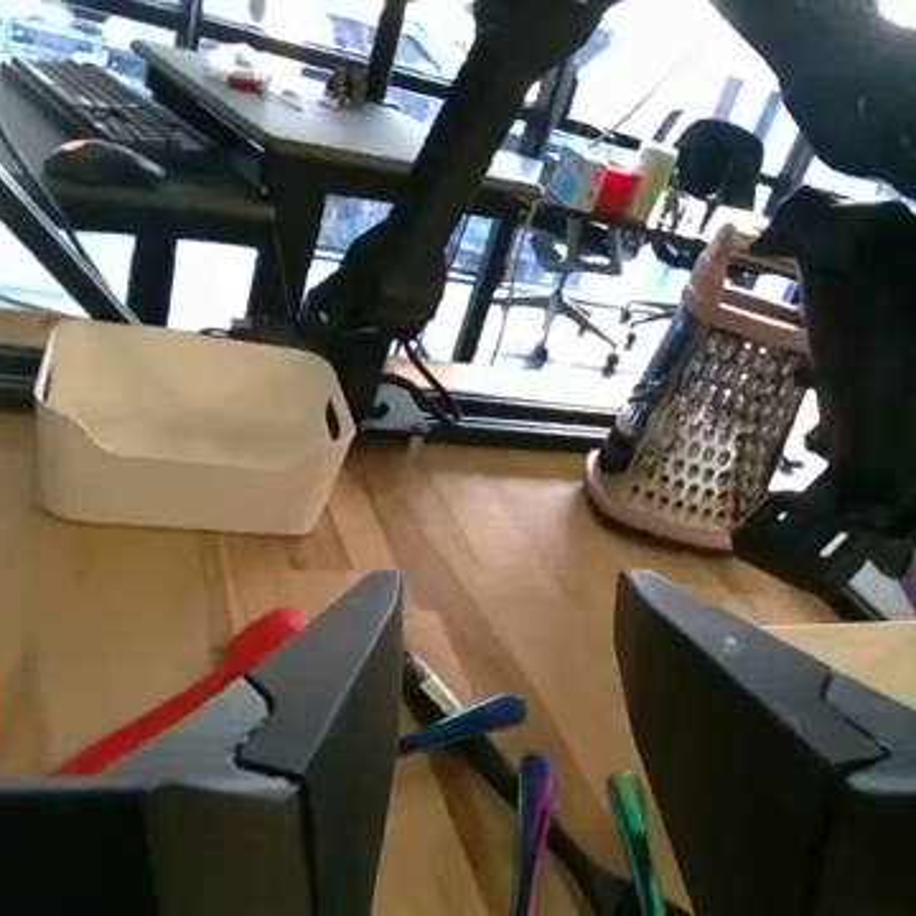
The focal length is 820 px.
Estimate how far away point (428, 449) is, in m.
0.737
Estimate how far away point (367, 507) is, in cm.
62.7
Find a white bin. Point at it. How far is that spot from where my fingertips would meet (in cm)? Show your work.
Where the fingertips would meet: pixel (522, 597), depth ≈ 10.9 cm
White bin: pixel (192, 423), depth ≈ 62.6 cm
Ahead = object depth - fingertip depth = 62.6 - 10.9 = 51.7 cm
Right of the fingertips ≈ -20.2 cm
Down from the fingertips ≈ -4.4 cm
Straight-line distance = sqrt(ahead^2 + right^2 + down^2) = sqrt(51.7^2 + (-20.2)^2 + (-4.4)^2) = 55.7 cm
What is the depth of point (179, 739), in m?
0.062
